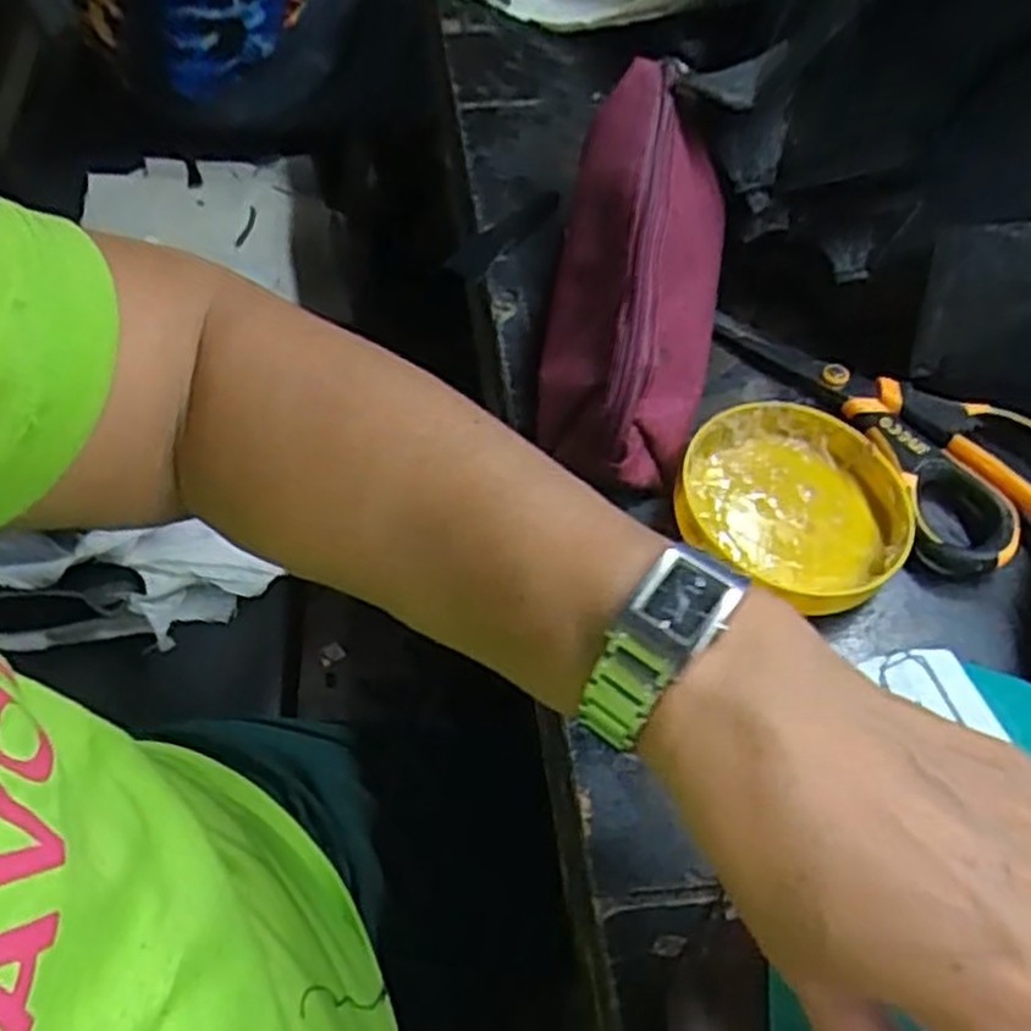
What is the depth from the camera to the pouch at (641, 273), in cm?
39.2
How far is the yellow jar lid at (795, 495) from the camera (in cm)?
37.1
